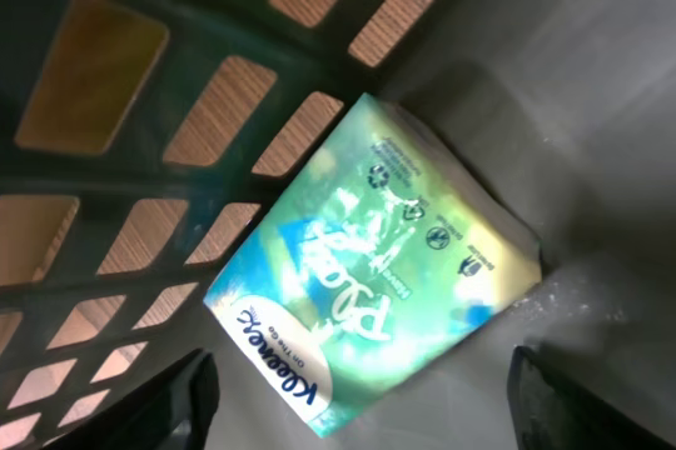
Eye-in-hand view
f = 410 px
How far back from the lens is the teal packet at <386, 258>? (in cm) Roughly is fine.
=> 9
Determine the physical width of the teal packet at <386, 258>. (in cm) Roughly is fine.
=> 5
longest dimension the teal packet at <386, 258>
(in cm) Roughly is fine.
=> 7
